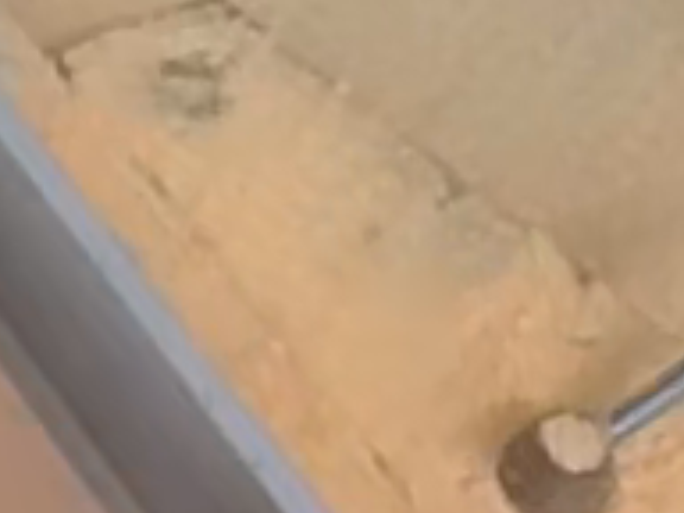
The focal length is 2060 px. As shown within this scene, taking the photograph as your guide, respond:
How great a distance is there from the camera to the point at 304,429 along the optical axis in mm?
636

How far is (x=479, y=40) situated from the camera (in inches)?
33.02

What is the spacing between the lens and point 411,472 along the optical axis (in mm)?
630

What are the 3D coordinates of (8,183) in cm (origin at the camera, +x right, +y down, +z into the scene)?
(-11.0, -2.4, 67.2)

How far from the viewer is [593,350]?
0.669 metres

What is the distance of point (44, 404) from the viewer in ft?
2.312

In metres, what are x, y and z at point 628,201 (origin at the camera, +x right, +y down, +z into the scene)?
(0.107, -0.021, 0.779)

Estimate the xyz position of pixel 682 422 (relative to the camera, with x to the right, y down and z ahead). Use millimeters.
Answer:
(107, 52, 659)

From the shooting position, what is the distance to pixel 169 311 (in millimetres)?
652

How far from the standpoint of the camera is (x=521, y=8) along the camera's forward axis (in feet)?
2.793

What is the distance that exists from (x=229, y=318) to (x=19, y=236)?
0.078 metres

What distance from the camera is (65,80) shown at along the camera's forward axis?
0.718 m

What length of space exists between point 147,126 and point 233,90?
0.116 feet

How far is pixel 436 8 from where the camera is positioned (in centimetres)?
84.6

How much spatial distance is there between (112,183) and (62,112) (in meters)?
0.036
